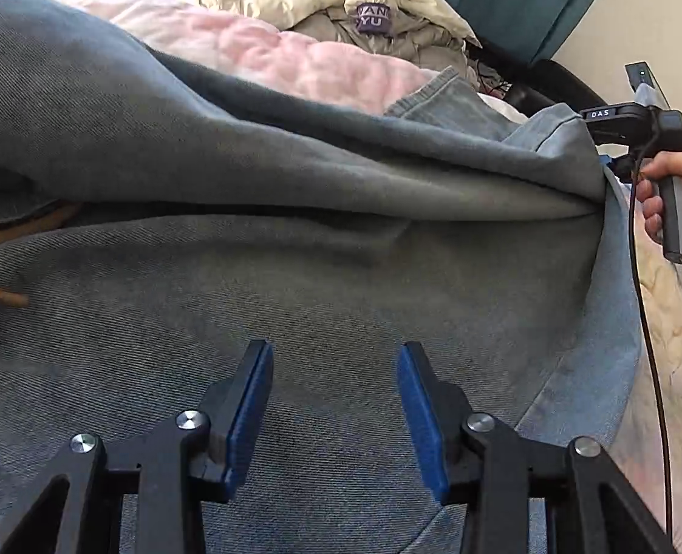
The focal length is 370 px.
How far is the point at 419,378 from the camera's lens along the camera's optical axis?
100mm

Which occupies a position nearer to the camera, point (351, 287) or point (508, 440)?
point (508, 440)

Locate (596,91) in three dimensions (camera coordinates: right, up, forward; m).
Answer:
(1.165, 0.814, 1.231)

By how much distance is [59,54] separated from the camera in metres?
0.095

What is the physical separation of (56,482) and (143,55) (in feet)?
0.522

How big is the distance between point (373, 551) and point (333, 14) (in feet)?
3.160

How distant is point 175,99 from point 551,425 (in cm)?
25.2

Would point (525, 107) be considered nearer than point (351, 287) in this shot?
No

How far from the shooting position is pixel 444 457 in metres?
0.072

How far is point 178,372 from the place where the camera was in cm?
12.6

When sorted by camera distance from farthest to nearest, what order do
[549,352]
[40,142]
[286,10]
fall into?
1. [286,10]
2. [549,352]
3. [40,142]

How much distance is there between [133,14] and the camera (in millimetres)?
246

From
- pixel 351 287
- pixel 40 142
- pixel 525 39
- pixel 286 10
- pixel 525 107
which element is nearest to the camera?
pixel 40 142

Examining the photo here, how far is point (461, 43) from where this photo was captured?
2.997 feet

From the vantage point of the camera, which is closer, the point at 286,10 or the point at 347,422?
the point at 347,422

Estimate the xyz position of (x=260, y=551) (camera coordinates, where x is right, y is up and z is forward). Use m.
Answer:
(-0.027, -0.094, 0.099)

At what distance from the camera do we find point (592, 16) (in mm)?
1142

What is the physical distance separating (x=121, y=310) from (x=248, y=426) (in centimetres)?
7.8

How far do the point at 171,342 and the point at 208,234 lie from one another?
0.052 metres

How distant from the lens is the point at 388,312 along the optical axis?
0.185 metres

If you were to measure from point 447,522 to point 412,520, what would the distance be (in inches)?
0.76

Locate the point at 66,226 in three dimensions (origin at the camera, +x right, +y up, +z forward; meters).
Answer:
(-0.117, 0.020, 0.127)

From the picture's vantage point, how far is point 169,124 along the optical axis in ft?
0.404
